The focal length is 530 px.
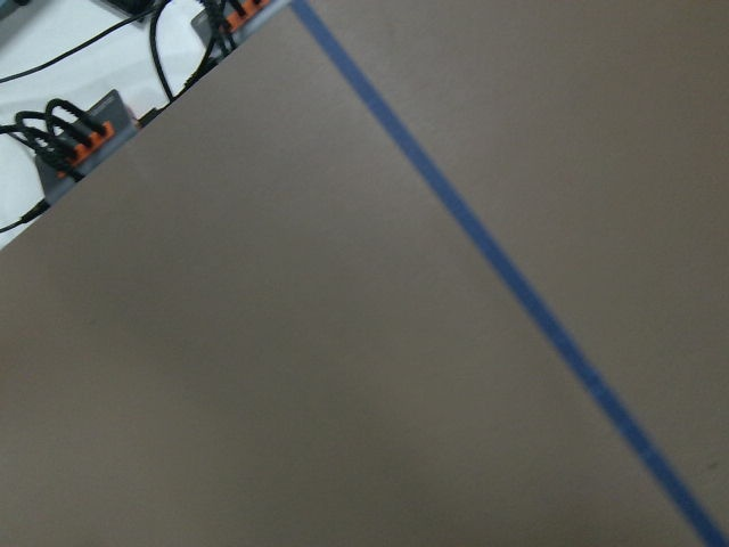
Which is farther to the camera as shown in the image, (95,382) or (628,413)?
(95,382)

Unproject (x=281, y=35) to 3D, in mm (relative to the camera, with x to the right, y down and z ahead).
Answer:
(-52, -145, 323)

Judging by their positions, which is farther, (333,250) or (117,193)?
(117,193)

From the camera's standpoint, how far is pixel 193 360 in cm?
31.2

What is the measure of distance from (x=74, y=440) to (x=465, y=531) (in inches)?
9.26

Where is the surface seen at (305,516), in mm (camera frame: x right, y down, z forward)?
(-33, 134, 288)

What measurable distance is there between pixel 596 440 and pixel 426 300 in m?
0.113

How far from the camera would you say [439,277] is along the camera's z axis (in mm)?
293

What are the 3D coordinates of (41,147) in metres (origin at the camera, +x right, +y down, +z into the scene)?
(-0.251, -0.096, 0.406)

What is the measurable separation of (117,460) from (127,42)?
345mm

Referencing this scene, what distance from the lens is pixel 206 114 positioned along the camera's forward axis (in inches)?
12.85

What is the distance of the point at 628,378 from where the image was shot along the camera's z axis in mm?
272

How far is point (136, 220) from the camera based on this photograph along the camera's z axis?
0.328m

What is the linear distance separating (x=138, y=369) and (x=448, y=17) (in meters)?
0.278

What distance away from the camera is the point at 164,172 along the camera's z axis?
327mm

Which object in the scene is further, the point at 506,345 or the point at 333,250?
the point at 333,250

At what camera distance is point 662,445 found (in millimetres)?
266

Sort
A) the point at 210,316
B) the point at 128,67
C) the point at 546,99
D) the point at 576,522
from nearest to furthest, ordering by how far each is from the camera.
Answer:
the point at 576,522 → the point at 546,99 → the point at 210,316 → the point at 128,67

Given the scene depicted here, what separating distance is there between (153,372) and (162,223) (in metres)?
0.090

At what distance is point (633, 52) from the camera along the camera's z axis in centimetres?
28.7

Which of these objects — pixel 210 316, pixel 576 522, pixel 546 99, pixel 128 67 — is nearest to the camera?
pixel 576 522

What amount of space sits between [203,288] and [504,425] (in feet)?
0.619

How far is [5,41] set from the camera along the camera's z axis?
0.477m
